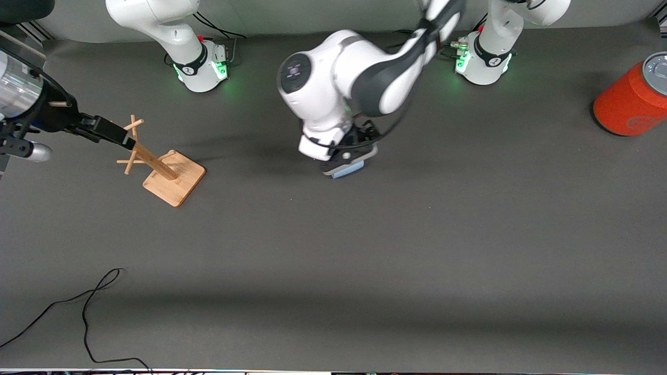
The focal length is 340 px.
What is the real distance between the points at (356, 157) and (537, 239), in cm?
70.1
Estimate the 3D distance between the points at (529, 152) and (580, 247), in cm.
32.7
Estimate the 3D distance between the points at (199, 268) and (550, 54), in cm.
143.8
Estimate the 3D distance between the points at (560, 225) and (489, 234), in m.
0.220
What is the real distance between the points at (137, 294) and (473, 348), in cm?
97.9
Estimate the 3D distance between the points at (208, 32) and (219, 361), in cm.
118.8
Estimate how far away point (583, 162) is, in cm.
110.4
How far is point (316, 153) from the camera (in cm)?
66.3
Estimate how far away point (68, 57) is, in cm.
135.7
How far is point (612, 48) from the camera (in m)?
1.256
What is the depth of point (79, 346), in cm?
97.5
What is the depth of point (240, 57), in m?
1.316
